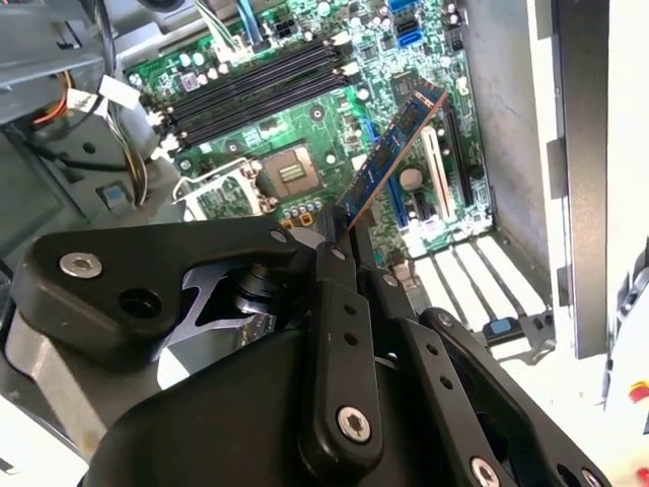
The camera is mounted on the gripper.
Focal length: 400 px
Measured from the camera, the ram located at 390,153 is 150 millimetres away.
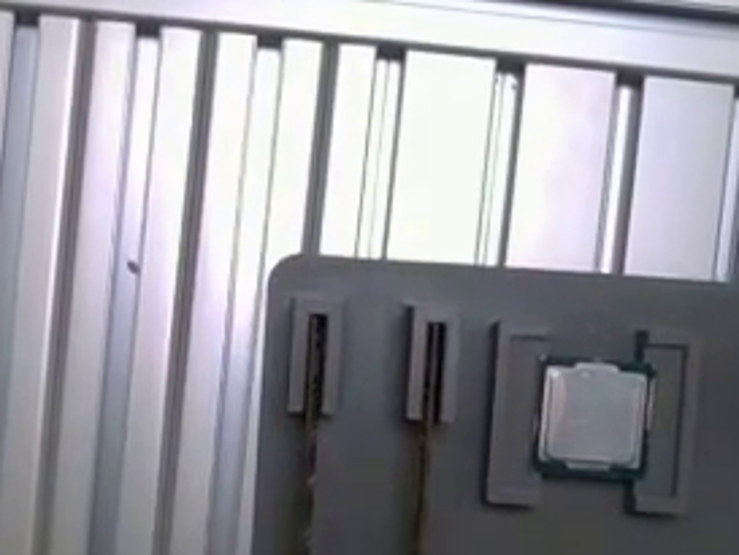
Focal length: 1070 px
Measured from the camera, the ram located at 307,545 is 338 millimetres away.
